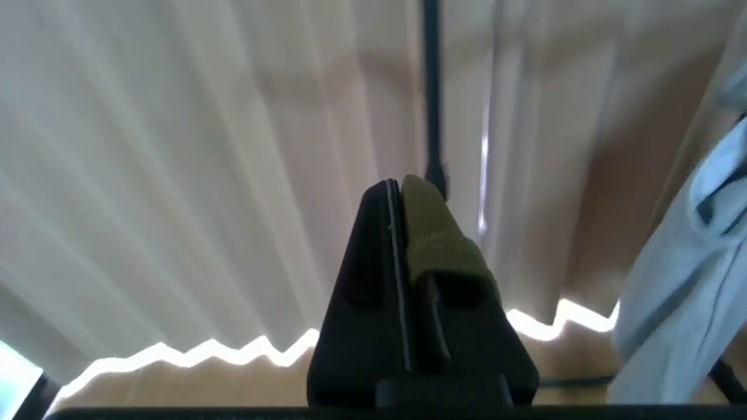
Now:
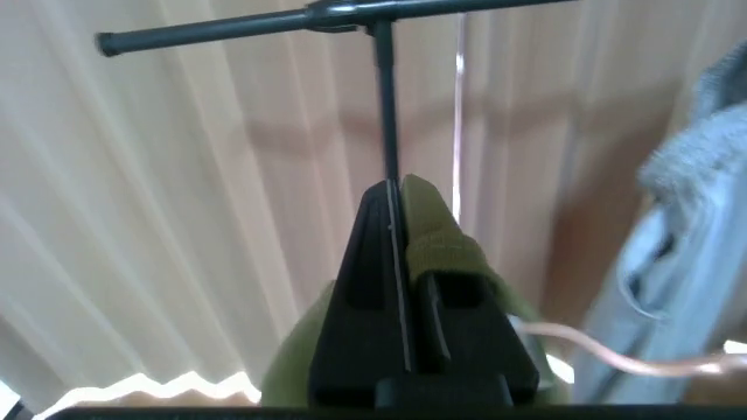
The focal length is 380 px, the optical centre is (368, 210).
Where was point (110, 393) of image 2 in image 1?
[132, 363]
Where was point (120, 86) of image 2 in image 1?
[109, 34]
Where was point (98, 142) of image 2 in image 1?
[91, 102]
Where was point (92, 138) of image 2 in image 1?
[84, 96]
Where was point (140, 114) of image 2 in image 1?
[134, 66]
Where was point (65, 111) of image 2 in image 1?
[50, 66]
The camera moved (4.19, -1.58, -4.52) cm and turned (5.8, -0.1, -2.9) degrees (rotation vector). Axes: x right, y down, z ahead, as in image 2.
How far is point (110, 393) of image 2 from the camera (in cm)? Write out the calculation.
Match in image 1: (132, 363)
Lens distortion: small
Corrected for the turn = (132, 363) rotated by (-5.8, 0.1, 2.9) degrees = (113, 397)
Parallax in y = 397 − 393 = 4 px, too small to triangulate
Depth ≈ 123.5 cm
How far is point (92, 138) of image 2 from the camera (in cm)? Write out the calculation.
Match in image 1: (84, 96)
Lens distortion: small
Corrected for the turn = (84, 96) rotated by (-5.8, 0.1, 2.9) degrees = (97, 123)
Parallax in y = 123 − 138 = -15 px
Pixels from centre = 123 − 210 = -87 px
Depth = (focal length × move down − pixels from centre × move ahead) / parallax = (380 × (-1.58) − (-87) × (-4.52)) / (-15) = (-600.4 − 393.24) / (-15) = -993.64 / (-15) = 66.2 cm
